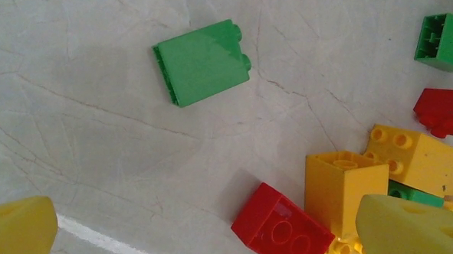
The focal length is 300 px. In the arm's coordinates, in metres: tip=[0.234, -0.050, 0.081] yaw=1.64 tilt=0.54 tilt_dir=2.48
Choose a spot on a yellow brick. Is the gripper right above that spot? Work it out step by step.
Yellow brick: at (339, 177)
Where the gripper would land: (157, 160)
Gap right in the picture ≈ 0.090 m
Gap up in the picture ≈ -0.012 m
Picture right, in the arm's axes = (cos(yaw), sin(yaw)) = (cos(1.64), sin(1.64)) = (-0.069, 0.998)
Picture up, in the arm's axes = (-sin(yaw), cos(yaw)) = (-0.998, -0.069)
Move = gap right × picture right + gap up × picture up = 0.090 × (-0.069, 0.998) + (-0.012) × (-0.998, -0.069) = (0.006, 0.091) m
Target = tip + move = (0.234, -0.050) + (0.006, 0.091) = (0.240, 0.041) m
Length of the move = √(0.006² + 0.091²) = 0.091 m
Lined up (within 0.02 m)? 0.091 ≥ 0.02, so no
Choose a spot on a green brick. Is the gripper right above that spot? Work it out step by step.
Green brick: at (203, 62)
Where the gripper would land: (157, 160)
Gap right in the picture ≈ 0.018 m
Gap up in the picture ≈ 0.048 m
Picture right, in the arm's axes = (cos(yaw), sin(yaw)) = (cos(1.64), sin(1.64)) = (-0.069, 0.998)
Picture up, in the arm's axes = (-sin(yaw), cos(yaw)) = (-0.998, -0.069)
Move = gap right × picture right + gap up × picture up = 0.018 × (-0.069, 0.998) + 0.048 × (-0.998, -0.069) = (-0.049, 0.015) m
Target = tip + move = (0.234, -0.050) + (-0.049, 0.015) = (0.185, -0.035) m
Length of the move = √((-0.049)² + 0.015²) = 0.051 m
Lined up (within 0.02 m)? 0.051 ≥ 0.02, so no
